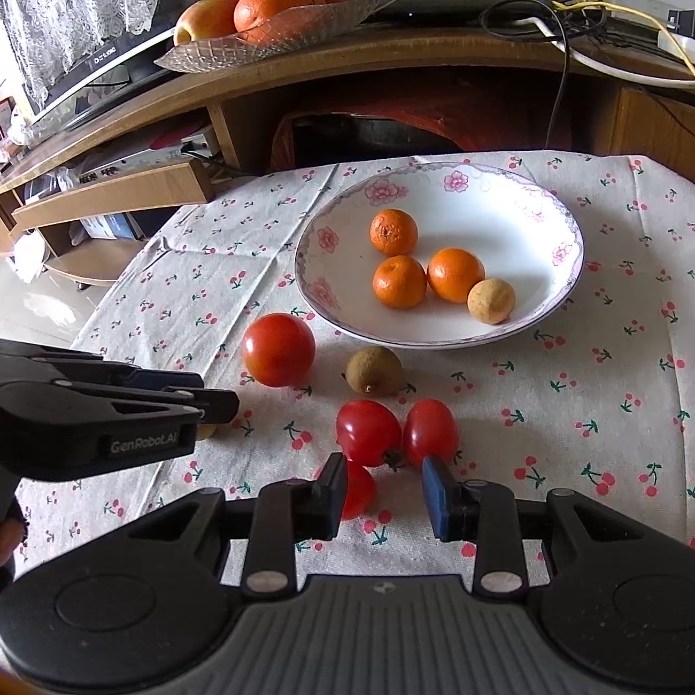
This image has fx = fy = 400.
Which sits further from the lens, the flowered white plate or the greenish longan?
The flowered white plate.
What's the depth of the large tomato in this frame?
0.208 meters.
Before I pick it up, is the large tomato wider than 0.06 meters?
No.
